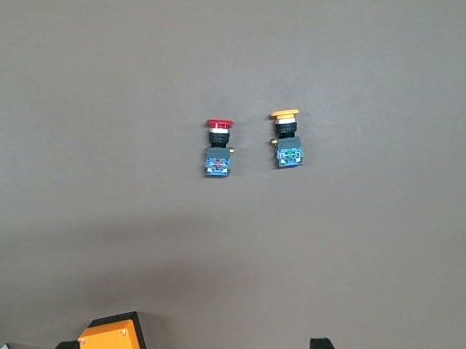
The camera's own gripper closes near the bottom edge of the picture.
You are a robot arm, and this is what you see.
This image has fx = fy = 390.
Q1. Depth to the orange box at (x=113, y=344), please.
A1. 52.8 cm.

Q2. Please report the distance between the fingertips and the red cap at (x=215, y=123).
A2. 40.1 cm.

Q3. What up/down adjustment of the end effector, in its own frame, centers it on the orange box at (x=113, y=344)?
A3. Down: 17.2 cm.

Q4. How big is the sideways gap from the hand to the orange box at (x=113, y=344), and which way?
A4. Left: 13.4 cm.

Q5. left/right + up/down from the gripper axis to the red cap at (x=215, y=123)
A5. Right: 0.6 cm / up: 12.8 cm.

